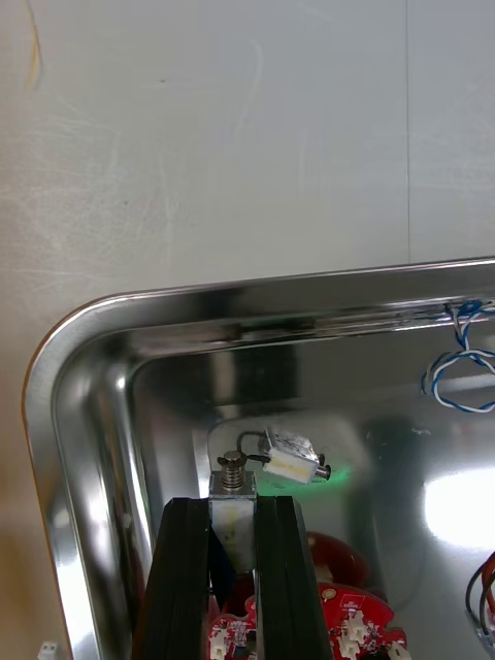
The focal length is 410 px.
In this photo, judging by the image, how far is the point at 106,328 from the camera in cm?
12.9

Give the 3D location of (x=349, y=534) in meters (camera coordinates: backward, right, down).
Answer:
(-0.180, 0.050, 0.096)

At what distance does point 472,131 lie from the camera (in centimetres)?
15.5

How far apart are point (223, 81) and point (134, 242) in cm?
6.7

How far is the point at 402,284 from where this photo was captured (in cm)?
13.1

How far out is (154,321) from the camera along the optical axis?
0.422ft

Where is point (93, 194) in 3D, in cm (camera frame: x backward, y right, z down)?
(-15.1, -5.4, -4.7)

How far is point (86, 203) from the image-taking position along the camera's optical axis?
0.152 meters

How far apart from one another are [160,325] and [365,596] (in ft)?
0.466

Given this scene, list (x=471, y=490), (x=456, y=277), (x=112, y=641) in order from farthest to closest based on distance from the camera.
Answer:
1. (x=471, y=490)
2. (x=112, y=641)
3. (x=456, y=277)

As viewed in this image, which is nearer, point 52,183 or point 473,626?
point 52,183

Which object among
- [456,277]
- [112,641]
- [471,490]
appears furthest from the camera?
[471,490]

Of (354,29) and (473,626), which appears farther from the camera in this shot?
(473,626)

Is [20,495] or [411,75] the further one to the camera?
[20,495]

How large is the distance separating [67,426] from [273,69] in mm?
147

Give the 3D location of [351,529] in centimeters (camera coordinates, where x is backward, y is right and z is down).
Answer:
(-18.0, 5.1, 9.4)

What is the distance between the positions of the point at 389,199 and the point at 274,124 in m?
0.053

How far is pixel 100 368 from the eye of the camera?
0.152 metres

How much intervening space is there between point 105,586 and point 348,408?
0.382 feet

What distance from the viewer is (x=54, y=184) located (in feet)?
0.491

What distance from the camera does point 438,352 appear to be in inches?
6.59

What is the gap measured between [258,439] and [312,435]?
0.023 meters

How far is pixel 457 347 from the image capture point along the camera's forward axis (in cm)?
16.7
